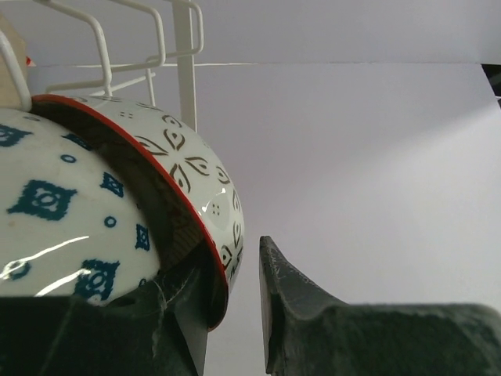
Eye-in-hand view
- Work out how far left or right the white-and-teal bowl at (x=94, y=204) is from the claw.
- Left by 1.2 inches
